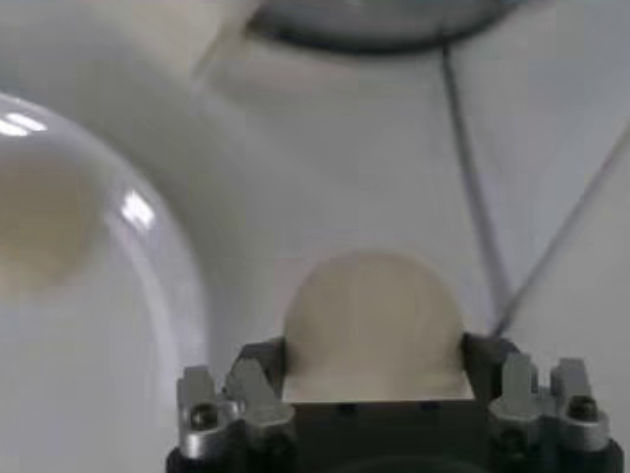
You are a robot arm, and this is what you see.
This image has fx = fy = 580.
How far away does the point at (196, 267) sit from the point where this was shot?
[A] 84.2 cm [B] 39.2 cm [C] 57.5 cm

B

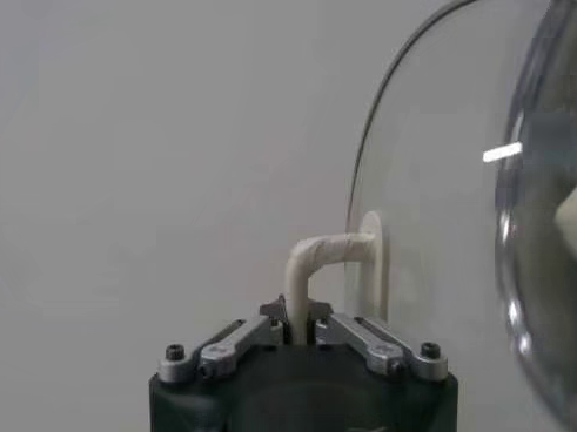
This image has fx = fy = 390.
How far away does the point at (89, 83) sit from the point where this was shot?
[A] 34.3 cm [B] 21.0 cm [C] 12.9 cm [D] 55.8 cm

D

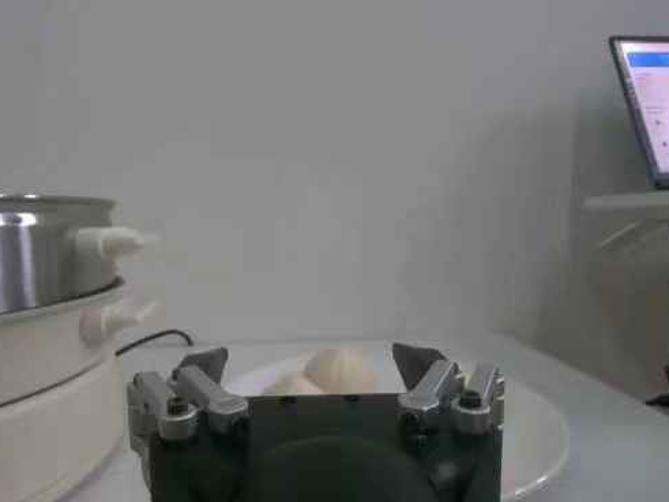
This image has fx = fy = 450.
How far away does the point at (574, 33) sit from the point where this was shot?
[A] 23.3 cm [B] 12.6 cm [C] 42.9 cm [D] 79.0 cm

D

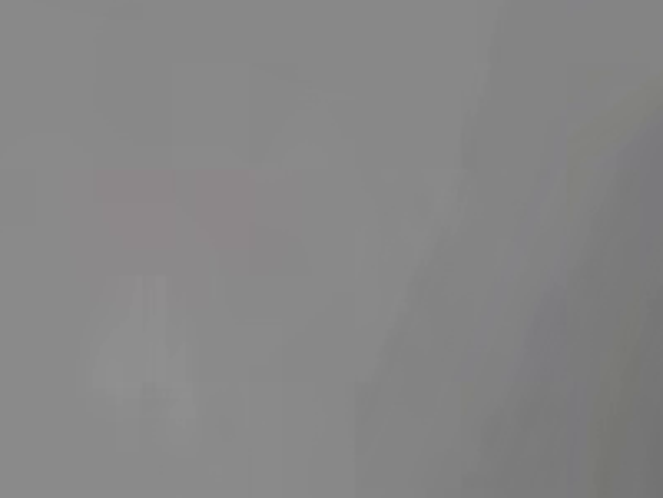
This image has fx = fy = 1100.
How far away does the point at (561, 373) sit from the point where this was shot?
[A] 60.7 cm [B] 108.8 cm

A

